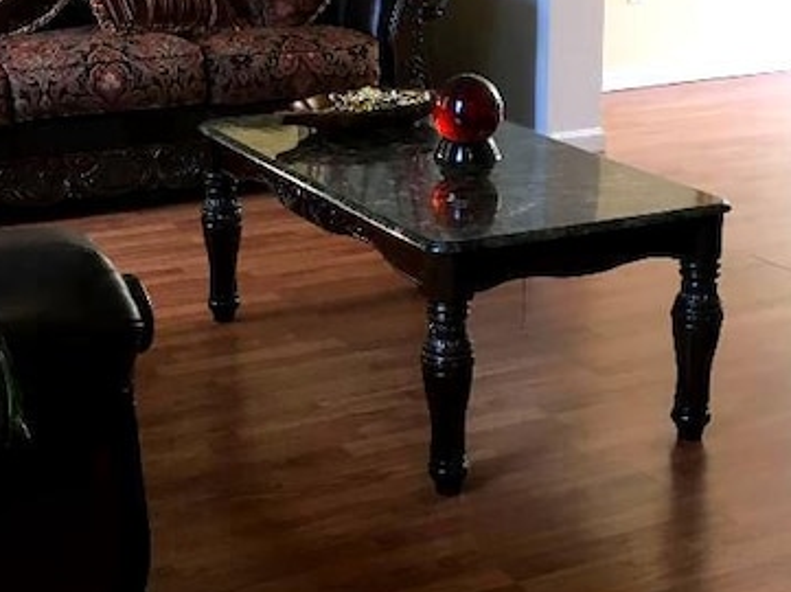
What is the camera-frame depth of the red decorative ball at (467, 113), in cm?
307.8
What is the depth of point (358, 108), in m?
3.418
